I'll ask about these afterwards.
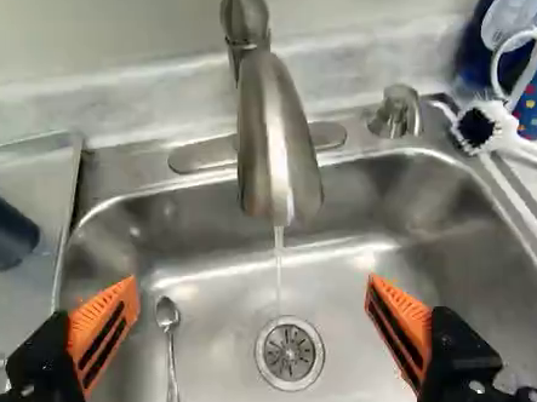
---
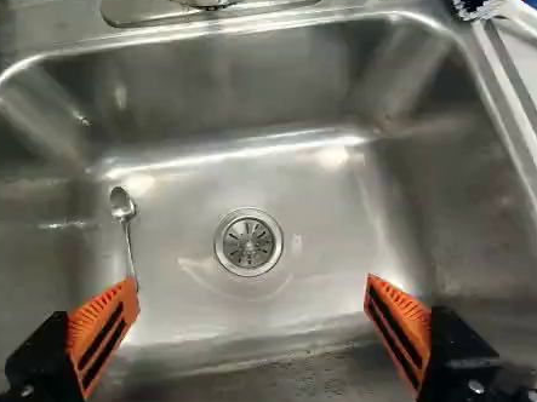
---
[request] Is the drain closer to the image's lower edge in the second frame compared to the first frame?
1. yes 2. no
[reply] 2
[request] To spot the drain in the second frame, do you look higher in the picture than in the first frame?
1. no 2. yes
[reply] 2
